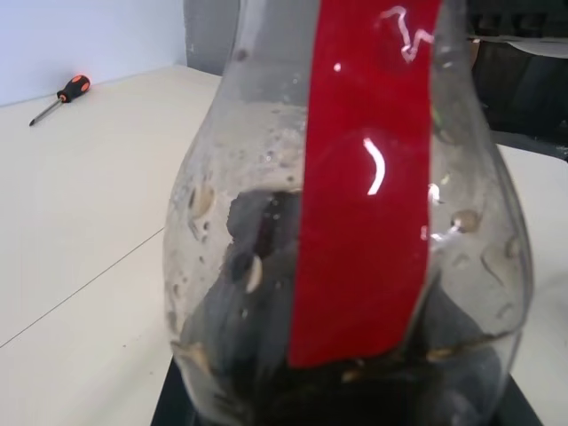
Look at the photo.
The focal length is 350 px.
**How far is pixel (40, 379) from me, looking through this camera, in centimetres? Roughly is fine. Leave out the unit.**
21

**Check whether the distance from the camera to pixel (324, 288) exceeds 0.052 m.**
Yes

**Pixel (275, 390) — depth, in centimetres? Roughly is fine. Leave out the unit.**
7

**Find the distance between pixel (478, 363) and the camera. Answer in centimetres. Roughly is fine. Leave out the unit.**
10

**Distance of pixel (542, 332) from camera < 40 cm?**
Yes

